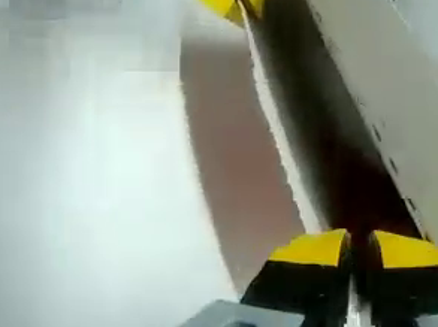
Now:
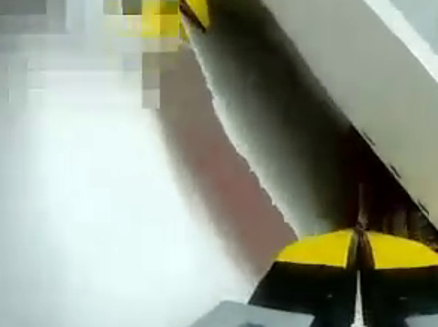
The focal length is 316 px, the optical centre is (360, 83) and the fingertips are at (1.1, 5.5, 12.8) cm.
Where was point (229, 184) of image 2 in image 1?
[242, 183]
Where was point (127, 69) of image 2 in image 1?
[168, 53]
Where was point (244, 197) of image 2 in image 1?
[253, 197]
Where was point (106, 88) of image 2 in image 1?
[146, 72]
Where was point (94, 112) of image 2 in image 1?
[133, 96]
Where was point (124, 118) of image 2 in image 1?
[158, 109]
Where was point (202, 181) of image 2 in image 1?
[220, 176]
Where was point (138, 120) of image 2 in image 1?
[171, 112]
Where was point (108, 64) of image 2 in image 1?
[151, 47]
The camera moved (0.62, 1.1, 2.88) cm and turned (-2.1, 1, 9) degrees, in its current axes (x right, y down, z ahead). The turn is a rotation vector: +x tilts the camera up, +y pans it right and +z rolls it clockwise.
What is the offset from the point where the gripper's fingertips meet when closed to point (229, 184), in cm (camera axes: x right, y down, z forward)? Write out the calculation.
In image 1: (242, 183)
Lens distortion: too large to triangulate
Depth ≈ 17.4 cm
Right of the camera ≈ -8.0 cm
Down from the camera ≈ 6.2 cm
From the fingertips = (right, down, depth) - fingertips = (-8.0, 6.2, 17.4) - (1.1, 5.5, 12.8) = (-9.1, 0.7, 4.6) cm
Would closing now pinch that exact spot? no
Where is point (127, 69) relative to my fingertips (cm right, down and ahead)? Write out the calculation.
In image 1: (168, 53)
Lens distortion: too large to triangulate
Depth ≈ 16.9 cm
Right of the camera ≈ -15.5 cm
Down from the camera ≈ -0.9 cm
From the fingertips = (right, down, depth) - fingertips = (-15.5, -0.9, 16.9) - (1.1, 5.5, 12.8) = (-16.6, -6.4, 4.1) cm
Would closing now pinch that exact spot? no
